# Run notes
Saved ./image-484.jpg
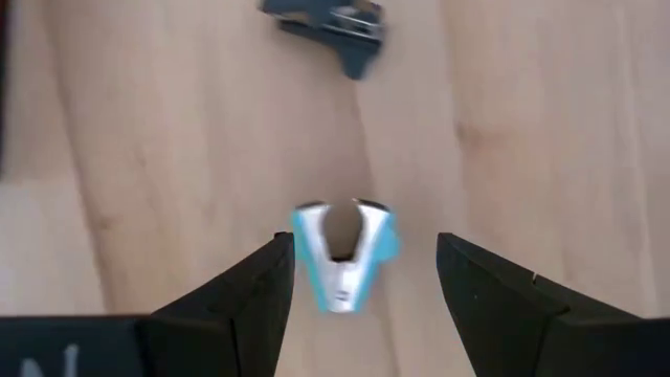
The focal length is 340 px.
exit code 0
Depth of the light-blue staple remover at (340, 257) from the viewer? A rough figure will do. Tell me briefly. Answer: The light-blue staple remover at (340, 257) sits about 0.16 m away.
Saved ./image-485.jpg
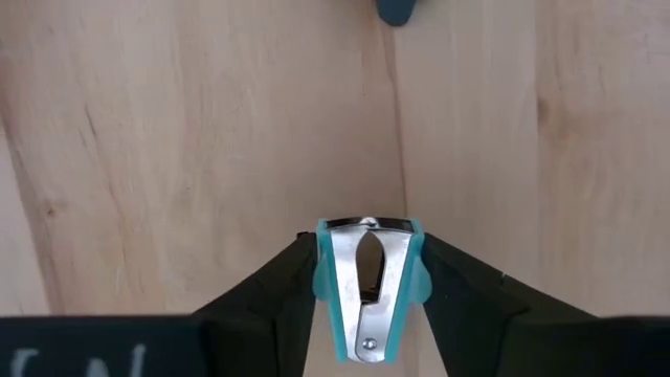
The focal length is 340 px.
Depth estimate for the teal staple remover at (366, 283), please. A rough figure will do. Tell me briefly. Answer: 0.11 m, roughly.
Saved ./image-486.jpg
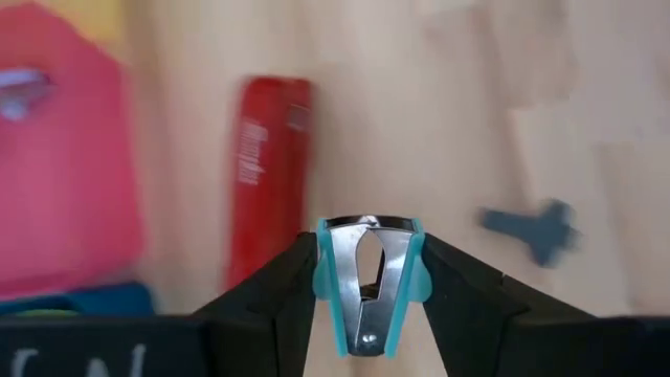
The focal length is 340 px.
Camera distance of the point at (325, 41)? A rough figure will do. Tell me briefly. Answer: That's 0.25 m.
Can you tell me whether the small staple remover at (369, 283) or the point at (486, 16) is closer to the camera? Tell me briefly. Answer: Pretty sure it's the small staple remover at (369, 283).
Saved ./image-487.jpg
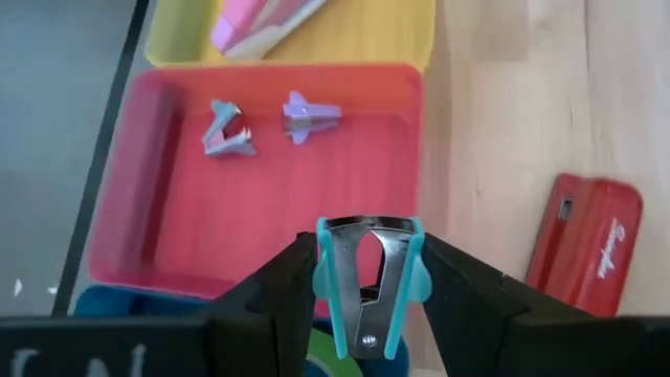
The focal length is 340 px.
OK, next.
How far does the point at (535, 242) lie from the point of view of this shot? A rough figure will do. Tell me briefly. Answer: Estimated at 0.27 m.
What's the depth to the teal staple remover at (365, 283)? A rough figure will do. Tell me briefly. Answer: It's about 0.11 m away.
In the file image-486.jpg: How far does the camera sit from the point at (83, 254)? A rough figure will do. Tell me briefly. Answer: The depth is 0.27 m.
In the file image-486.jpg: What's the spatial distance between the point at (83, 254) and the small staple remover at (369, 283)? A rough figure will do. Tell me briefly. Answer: About 0.27 m.
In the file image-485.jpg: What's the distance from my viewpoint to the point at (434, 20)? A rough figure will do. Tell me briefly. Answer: About 0.11 m from the camera.
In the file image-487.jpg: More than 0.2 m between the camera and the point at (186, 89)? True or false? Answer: true
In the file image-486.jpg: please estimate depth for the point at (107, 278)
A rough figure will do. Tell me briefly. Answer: About 0.27 m from the camera.
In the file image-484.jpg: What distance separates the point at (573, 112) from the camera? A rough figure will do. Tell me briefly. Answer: The depth is 0.17 m.
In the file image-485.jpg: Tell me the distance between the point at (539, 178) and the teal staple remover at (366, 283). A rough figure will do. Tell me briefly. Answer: I get 0.07 m.
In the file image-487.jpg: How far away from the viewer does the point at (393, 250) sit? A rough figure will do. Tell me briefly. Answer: Maybe 0.10 m.
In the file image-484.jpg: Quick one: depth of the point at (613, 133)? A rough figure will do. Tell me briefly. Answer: The depth is 0.17 m.
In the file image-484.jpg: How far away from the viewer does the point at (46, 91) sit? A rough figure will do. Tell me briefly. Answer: It's roughly 0.16 m from the lens.
